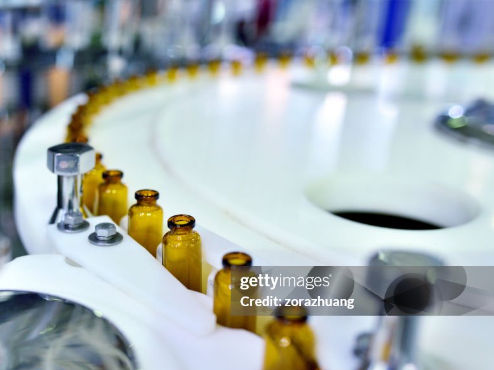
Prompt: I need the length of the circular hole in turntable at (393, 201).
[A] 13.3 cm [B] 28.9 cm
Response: A

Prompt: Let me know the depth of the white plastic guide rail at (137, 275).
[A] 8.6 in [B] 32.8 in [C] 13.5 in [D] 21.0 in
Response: D

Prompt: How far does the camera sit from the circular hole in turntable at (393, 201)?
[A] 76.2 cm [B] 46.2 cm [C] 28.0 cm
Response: A

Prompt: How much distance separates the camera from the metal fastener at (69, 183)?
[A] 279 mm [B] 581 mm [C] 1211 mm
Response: B

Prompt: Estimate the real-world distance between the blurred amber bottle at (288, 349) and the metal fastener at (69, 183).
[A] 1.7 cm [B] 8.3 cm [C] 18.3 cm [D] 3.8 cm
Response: C

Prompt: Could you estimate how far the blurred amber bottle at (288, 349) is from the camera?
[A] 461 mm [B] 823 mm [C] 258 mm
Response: A

